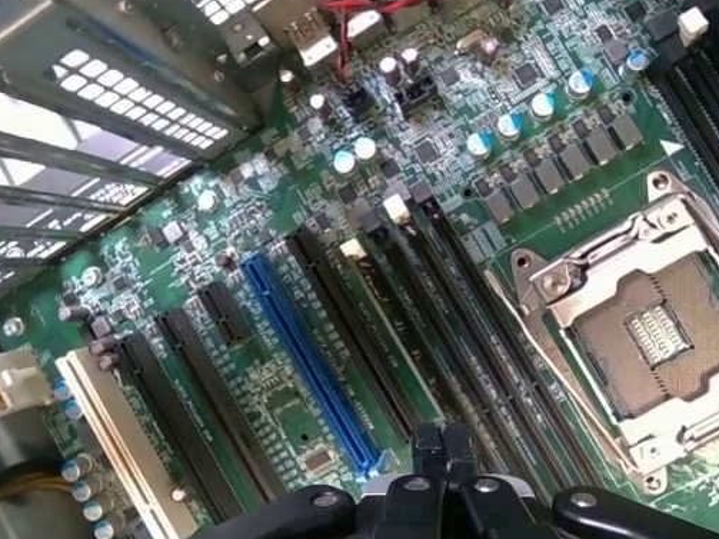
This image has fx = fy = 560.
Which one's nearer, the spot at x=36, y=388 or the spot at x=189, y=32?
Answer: In this photo, of the spot at x=36, y=388 and the spot at x=189, y=32, the one closer to the camera is the spot at x=189, y=32.
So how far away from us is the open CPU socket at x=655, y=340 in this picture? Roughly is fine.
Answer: Looking through the camera, the open CPU socket at x=655, y=340 is about 19 cm away.
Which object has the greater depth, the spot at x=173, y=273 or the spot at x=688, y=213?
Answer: Of the two, the spot at x=173, y=273 and the spot at x=688, y=213, the farther is the spot at x=173, y=273.
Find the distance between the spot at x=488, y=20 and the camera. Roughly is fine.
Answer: The spot at x=488, y=20 lies at roughly 21 cm from the camera.
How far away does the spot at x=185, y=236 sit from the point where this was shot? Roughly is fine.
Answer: The depth of the spot at x=185, y=236 is 23 cm.
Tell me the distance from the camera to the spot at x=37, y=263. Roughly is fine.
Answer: The spot at x=37, y=263 lies at roughly 23 cm from the camera.
